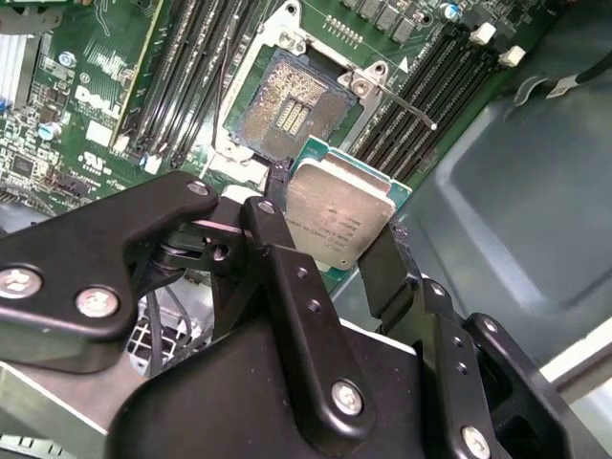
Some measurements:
Tell which is farther away: the small square silver-topped cpu at (346, 222) or the empty motherboard socket at (281, 110).

The empty motherboard socket

What's the extra depth of the spot at pixel (435, 45) beyond the spot at pixel (349, 385)?

Roughly 131 mm

how far away is the empty motherboard socket at (281, 110) from the small square silver-topped cpu at (346, 222)

Roughly 96 mm

How far is the spot at pixel (568, 432) to the spot at pixel (349, 385)?

Roughly 59 mm

